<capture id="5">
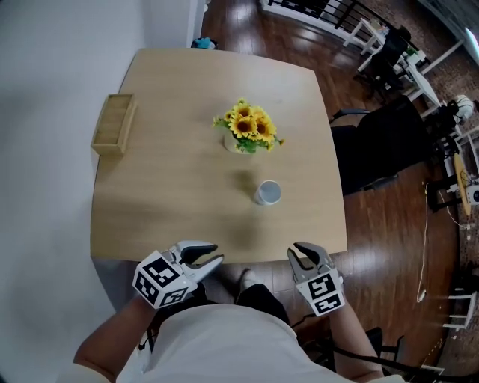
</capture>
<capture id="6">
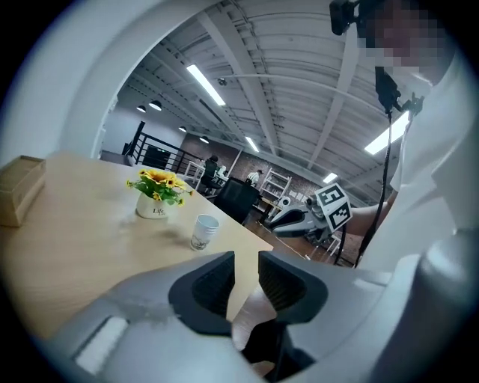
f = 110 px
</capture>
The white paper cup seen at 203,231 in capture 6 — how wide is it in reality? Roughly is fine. 6 cm
